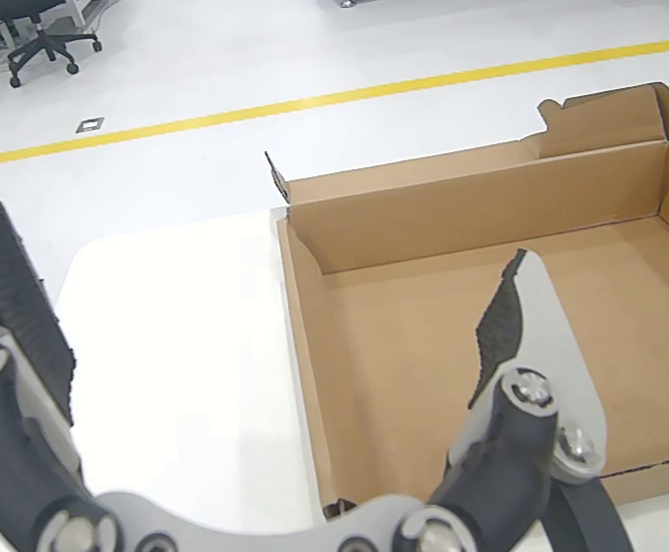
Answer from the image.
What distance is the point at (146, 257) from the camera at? 0.45 m.
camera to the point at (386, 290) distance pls 0.40 m.
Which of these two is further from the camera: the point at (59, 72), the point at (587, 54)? The point at (59, 72).
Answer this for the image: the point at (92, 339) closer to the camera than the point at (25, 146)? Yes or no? Yes.
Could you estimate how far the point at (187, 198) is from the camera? 1.70 m.
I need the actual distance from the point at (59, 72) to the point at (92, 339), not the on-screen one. 2.99 m.
